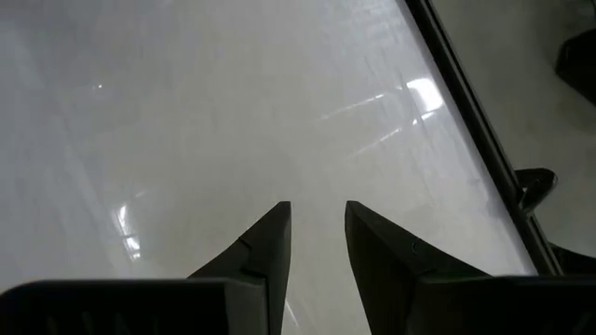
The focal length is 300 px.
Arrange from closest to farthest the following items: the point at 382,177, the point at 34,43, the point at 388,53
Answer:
the point at 34,43 < the point at 382,177 < the point at 388,53

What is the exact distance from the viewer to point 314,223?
12.12 inches

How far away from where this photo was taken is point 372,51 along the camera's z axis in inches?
14.40

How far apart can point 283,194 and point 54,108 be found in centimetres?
20.8

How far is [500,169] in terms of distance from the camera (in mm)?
393

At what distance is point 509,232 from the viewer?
395 millimetres

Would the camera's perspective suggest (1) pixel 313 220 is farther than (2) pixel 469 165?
No

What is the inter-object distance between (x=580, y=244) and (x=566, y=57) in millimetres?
1113

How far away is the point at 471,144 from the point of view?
0.397 m

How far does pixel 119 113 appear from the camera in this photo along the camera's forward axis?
264 mm

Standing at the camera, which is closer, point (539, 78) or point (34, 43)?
point (34, 43)

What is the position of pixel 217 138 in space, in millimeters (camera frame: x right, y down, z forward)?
(-75, -27, 289)

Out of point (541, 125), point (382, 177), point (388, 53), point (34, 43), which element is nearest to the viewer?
point (34, 43)

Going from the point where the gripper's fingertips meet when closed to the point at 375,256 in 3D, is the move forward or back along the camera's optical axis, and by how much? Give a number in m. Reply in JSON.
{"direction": "back", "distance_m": 0.028}

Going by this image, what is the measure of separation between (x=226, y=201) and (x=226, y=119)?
0.258 feet

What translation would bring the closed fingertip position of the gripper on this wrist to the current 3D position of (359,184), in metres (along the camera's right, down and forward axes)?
(0.059, 0.002, 0.223)

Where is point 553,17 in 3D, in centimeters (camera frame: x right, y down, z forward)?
(163.8, -94.9, 191.8)

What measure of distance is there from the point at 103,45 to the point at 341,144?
244mm

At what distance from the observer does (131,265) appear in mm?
249

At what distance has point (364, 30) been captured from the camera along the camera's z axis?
1.204ft

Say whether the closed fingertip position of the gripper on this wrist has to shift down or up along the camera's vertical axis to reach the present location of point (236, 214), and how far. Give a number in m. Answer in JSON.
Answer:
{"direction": "down", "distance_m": 0.026}

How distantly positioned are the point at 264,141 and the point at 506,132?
5.825 feet

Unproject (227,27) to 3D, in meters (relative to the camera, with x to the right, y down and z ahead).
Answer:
(-0.070, -0.142, 0.309)

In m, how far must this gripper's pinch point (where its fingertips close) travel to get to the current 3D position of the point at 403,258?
0.044

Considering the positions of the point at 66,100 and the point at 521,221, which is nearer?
the point at 66,100

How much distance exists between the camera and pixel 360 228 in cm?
9.1

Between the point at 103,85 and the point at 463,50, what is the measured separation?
5.935 feet
